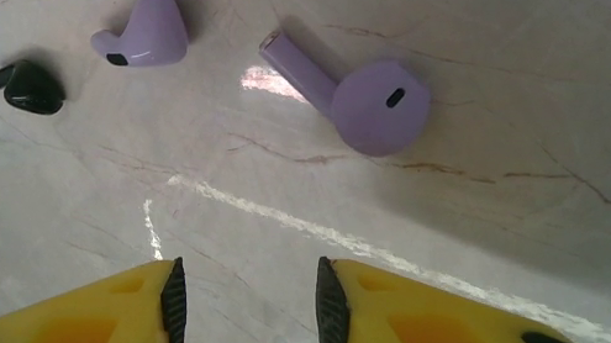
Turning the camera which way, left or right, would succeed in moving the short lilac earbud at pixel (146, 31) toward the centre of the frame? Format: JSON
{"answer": "left"}

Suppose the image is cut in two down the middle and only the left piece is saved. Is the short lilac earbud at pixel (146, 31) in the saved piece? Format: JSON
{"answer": "yes"}

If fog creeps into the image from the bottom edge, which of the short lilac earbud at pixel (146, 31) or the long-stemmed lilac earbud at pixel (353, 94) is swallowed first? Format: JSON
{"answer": "the long-stemmed lilac earbud"}

